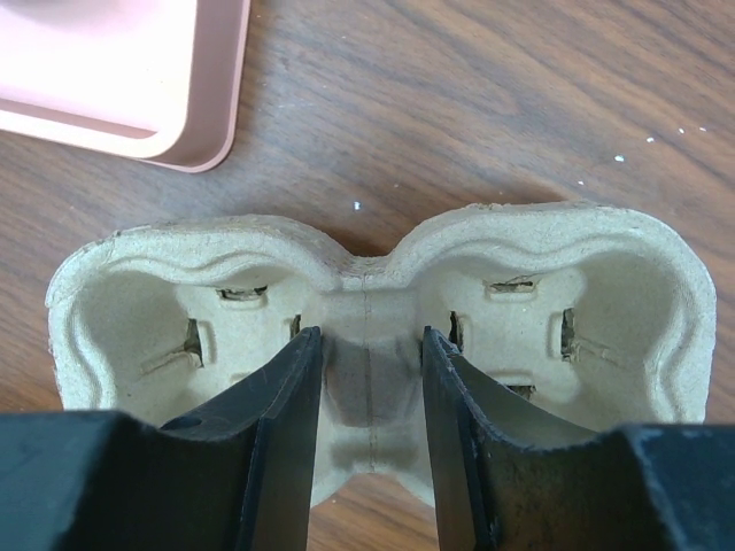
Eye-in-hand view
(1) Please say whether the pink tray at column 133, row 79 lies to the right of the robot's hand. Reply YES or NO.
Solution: NO.
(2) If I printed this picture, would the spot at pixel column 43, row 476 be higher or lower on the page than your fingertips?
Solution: In the picture, the spot at pixel column 43, row 476 appears lower than the fingertips.
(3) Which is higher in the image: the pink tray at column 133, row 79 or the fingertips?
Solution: The pink tray at column 133, row 79 is higher in the image.
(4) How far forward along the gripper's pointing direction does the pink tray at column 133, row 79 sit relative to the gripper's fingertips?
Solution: The approach-axis offset between the TCP and the pink tray at column 133, row 79 is 101 millimetres.
